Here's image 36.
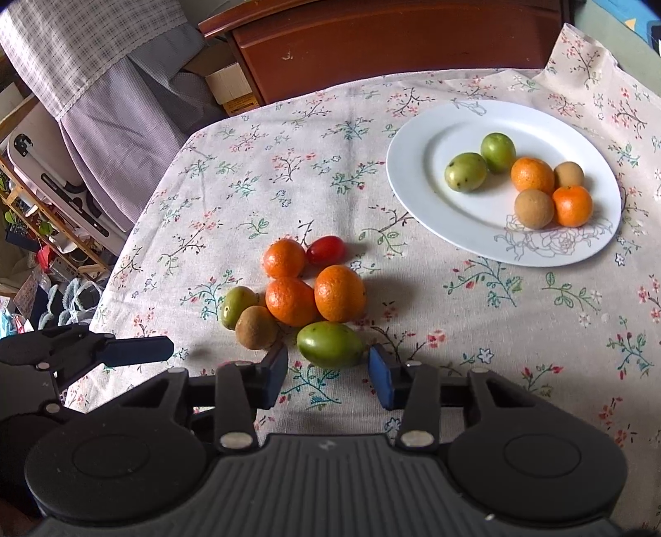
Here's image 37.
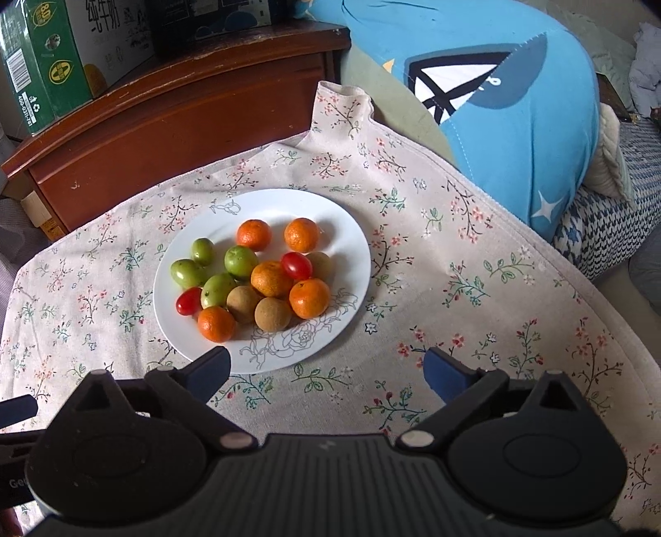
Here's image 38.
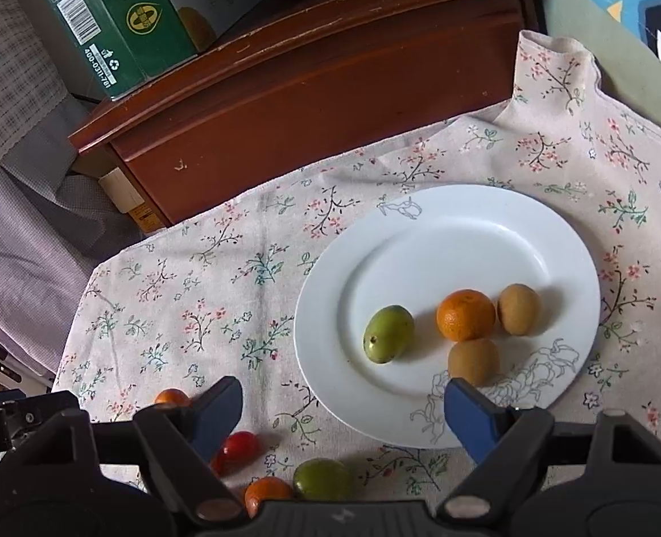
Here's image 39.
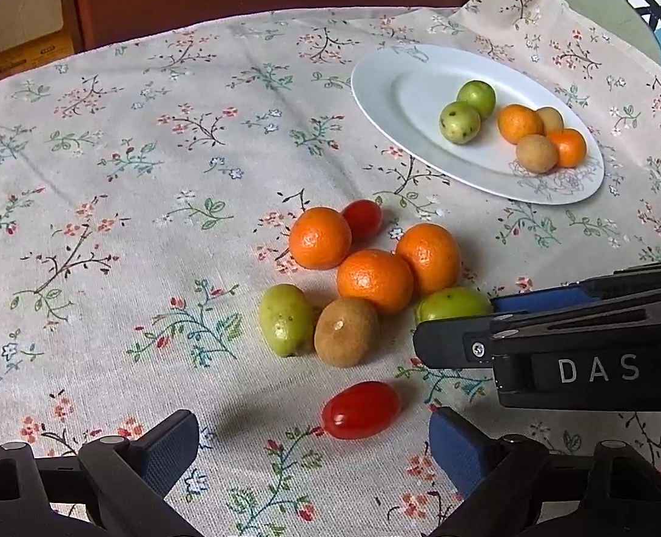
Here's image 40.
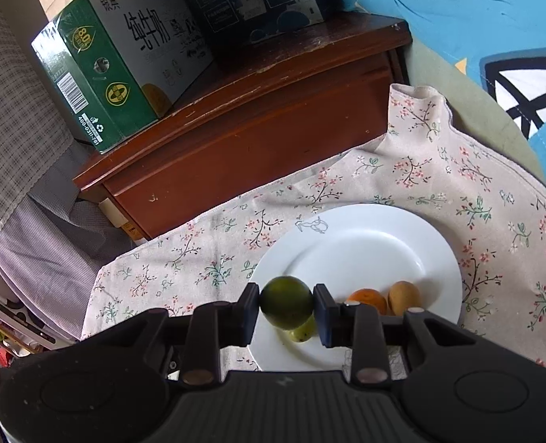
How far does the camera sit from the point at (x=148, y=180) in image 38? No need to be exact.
44 cm
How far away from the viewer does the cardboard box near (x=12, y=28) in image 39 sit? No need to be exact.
37 cm
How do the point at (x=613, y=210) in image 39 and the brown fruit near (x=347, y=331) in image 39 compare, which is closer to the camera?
the brown fruit near (x=347, y=331) in image 39
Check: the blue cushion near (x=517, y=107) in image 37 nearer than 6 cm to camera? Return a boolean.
false
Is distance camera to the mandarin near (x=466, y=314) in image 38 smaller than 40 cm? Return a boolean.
true
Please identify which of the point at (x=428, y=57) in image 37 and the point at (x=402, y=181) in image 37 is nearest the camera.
the point at (x=428, y=57) in image 37
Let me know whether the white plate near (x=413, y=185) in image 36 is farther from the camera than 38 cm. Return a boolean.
false
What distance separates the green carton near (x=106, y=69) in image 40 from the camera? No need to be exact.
27 cm
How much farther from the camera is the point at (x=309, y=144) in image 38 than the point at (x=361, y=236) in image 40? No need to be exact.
12 cm
